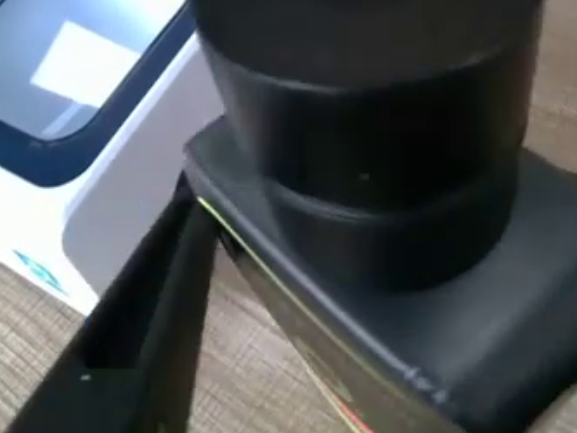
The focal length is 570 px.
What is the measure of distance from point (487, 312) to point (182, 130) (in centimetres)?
11.6

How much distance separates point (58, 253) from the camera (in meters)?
0.149

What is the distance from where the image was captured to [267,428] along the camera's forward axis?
6.44 inches

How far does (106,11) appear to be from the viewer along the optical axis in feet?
0.590

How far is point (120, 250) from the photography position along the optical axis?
16.3 cm

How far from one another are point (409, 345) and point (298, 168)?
28 millimetres

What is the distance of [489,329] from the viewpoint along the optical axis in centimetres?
7.0

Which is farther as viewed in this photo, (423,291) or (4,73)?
(4,73)

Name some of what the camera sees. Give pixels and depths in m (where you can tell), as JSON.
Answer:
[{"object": "dark bottle", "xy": [475, 342], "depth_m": 0.070}, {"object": "black cap", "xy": [369, 66]}]

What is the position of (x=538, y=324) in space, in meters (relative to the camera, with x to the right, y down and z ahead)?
(0.032, 0.014, 0.069)

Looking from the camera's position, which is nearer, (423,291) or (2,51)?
(423,291)

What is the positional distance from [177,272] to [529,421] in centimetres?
5.8

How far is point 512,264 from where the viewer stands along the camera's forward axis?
2.82 inches

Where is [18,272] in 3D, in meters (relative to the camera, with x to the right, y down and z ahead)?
(-0.096, 0.020, 0.208)

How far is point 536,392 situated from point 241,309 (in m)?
0.127

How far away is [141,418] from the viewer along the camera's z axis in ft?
0.244

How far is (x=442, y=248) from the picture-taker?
6.8cm

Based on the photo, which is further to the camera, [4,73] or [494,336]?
[4,73]
